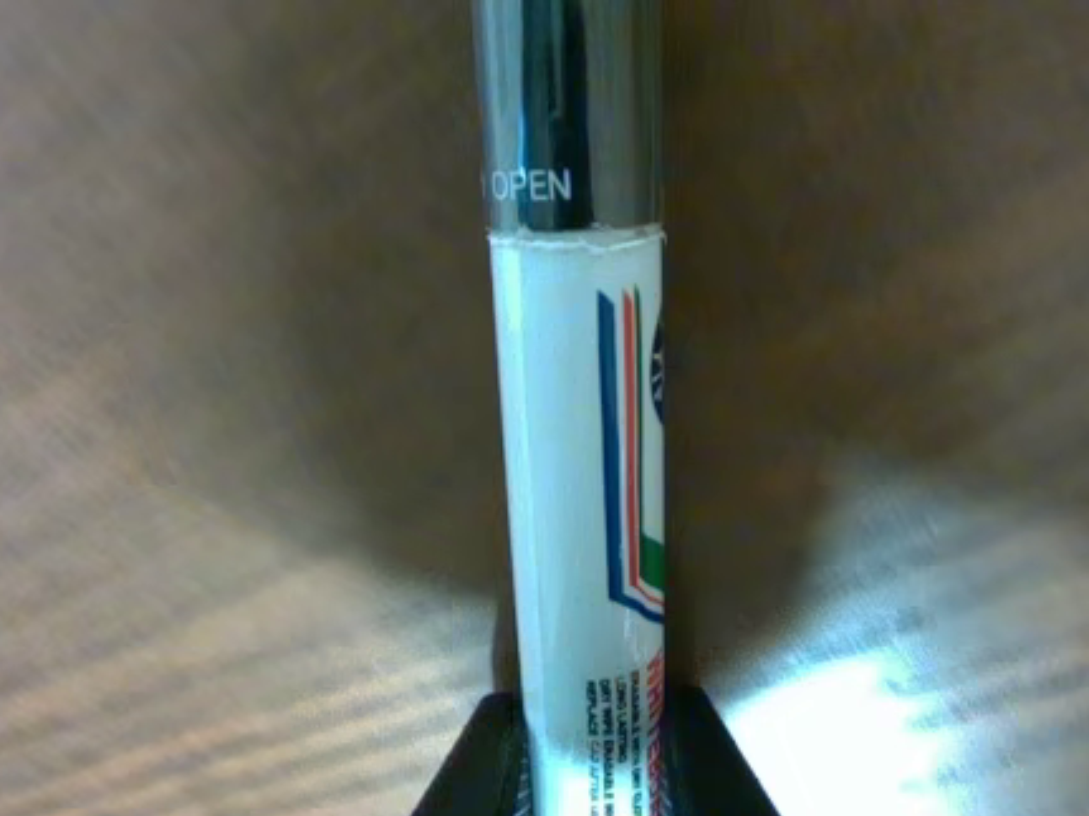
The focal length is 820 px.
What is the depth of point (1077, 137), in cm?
7.0
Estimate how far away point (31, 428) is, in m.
0.095
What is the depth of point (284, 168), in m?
0.080
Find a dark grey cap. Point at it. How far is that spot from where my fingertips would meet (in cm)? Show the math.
Where the fingertips would meet: at (604, 752), depth ≈ 9.5 cm
Dark grey cap: at (567, 49), depth ≈ 6.5 cm
Ahead = object depth − fingertip depth = 6.5 − 9.5 = -3.0 cm
Right of the fingertips ≈ -0.3 cm
Down from the fingertips ≈ -6.7 cm
Total distance = √(ahead² + right² + down²) = √((-3.0)² + (-0.3)² + (-6.7)²) = 7.3 cm
